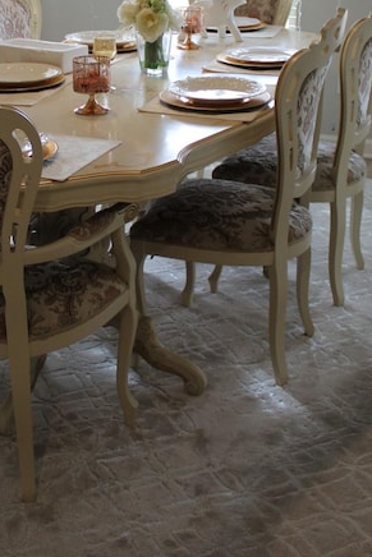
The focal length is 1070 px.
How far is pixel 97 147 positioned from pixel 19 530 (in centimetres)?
101

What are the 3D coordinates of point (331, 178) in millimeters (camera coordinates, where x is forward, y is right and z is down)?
(3766, 507, -351)

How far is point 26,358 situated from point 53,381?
69 cm

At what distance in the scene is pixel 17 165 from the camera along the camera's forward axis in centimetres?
243

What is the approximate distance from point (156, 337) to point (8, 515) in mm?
886

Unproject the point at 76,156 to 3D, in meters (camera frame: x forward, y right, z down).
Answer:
(2.80, -0.29, -0.32)

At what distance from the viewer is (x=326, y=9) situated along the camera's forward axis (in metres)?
5.65

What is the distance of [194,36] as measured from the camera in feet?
13.9

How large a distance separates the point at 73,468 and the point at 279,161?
1.05 m

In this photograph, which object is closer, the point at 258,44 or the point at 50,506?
the point at 50,506

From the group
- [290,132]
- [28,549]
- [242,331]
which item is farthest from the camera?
[242,331]

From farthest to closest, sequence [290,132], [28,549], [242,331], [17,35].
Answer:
[17,35]
[242,331]
[290,132]
[28,549]

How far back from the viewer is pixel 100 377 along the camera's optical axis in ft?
11.2

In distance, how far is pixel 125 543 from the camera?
105 inches

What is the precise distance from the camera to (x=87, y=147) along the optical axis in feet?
9.47

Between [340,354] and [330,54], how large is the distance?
98 cm

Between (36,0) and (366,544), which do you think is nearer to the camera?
(366,544)

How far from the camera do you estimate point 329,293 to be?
4074 millimetres

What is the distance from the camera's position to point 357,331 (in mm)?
3758

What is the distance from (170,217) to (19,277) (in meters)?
0.81

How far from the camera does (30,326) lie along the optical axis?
2.72 meters

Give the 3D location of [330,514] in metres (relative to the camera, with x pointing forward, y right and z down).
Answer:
(2.78, 0.36, 0.58)

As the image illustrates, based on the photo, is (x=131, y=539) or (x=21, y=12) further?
(x=21, y=12)
